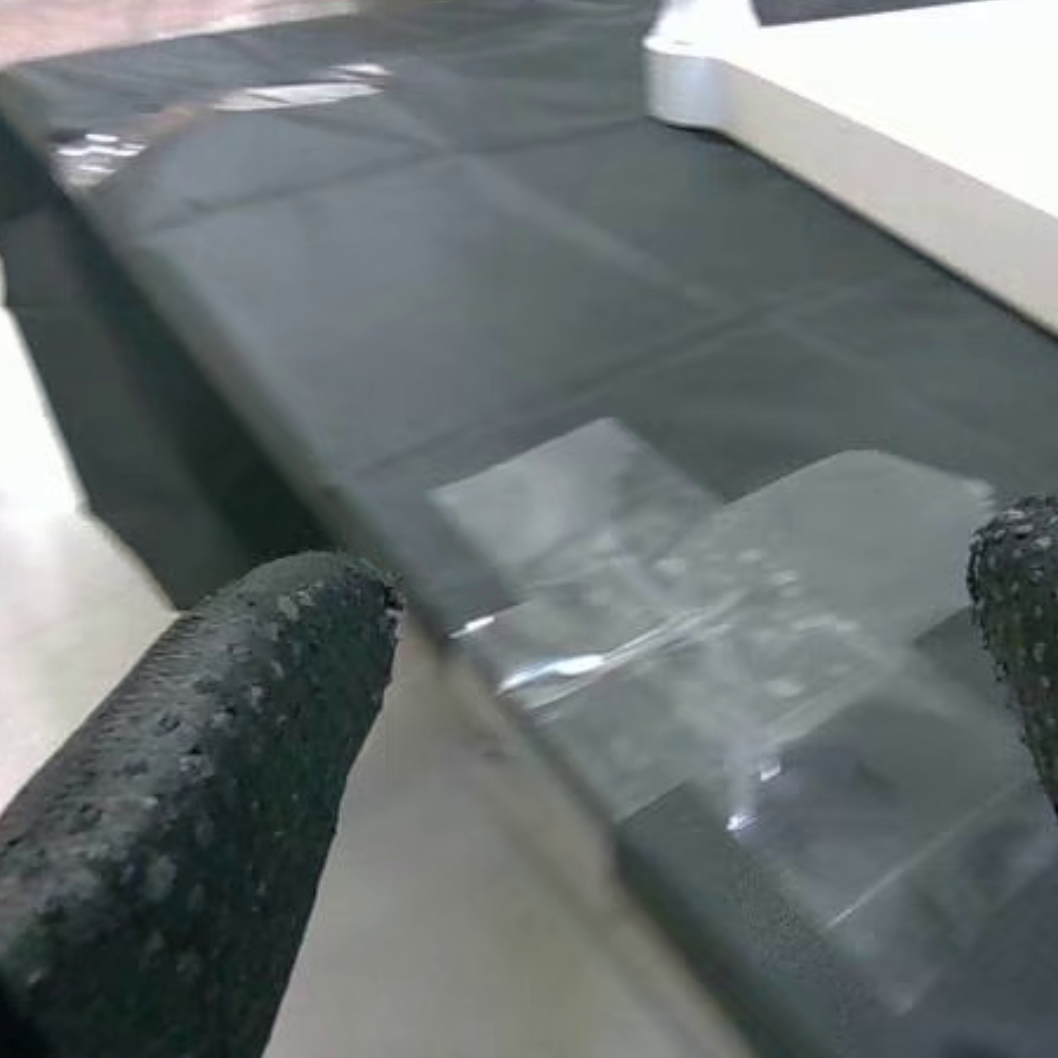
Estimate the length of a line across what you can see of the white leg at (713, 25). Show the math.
Physical span ≈ 3.9 cm
Endpoints: (661, 15), (751, 33)
Span in the image = sqrt((751 - 661)^2 + (33 - 15)^2) = 92 px
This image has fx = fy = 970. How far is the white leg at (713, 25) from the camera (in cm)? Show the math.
Distance = focal length * physical span / span in the image = 970 * 3.9 / 92 = 41.1 cm
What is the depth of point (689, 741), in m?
0.156
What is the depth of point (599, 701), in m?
0.164
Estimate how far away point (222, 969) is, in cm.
6.4
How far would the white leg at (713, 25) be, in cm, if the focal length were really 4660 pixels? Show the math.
Distance = focal length * physical span / span in the image = 4660 * 3.9 / 92 = 197.5 cm
